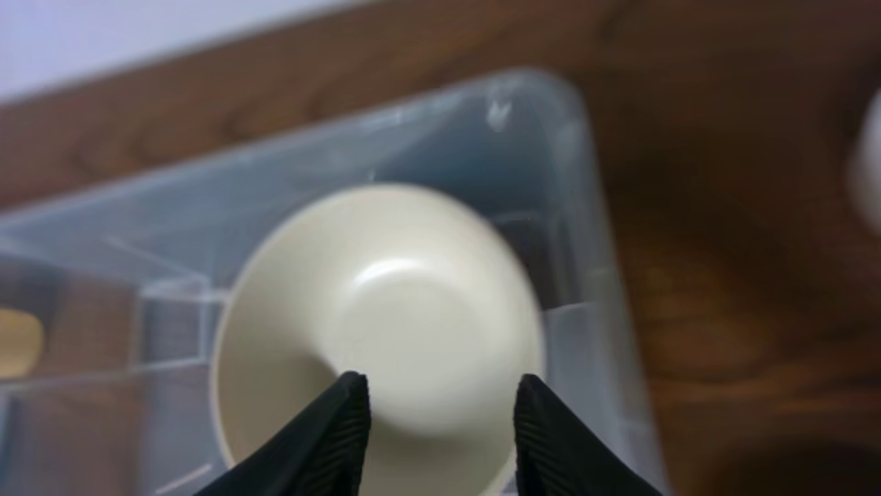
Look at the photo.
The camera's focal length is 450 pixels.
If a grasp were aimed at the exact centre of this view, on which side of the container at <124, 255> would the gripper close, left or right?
Right.

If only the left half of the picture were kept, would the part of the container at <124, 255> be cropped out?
No.

